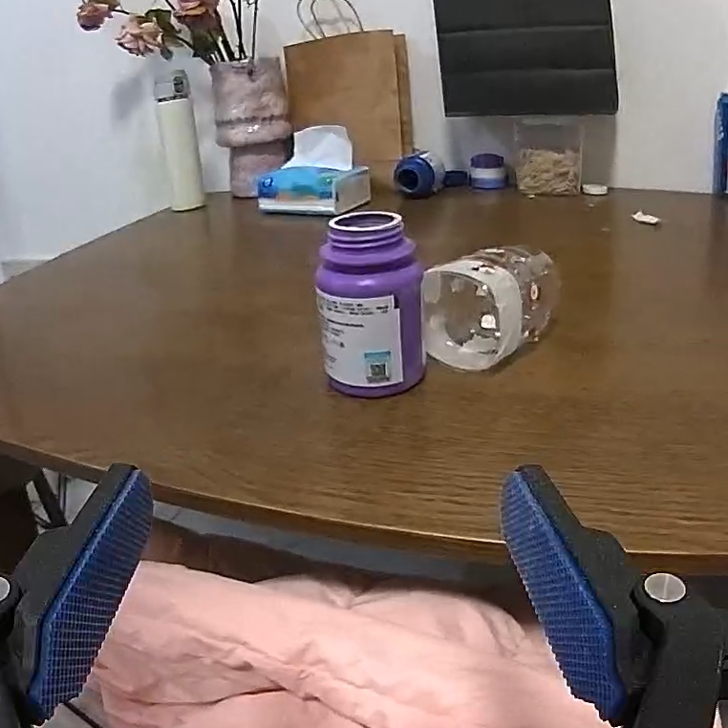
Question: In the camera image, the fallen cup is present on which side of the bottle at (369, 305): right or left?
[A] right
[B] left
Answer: [A]

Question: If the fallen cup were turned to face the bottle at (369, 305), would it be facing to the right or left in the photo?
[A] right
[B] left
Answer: [B]

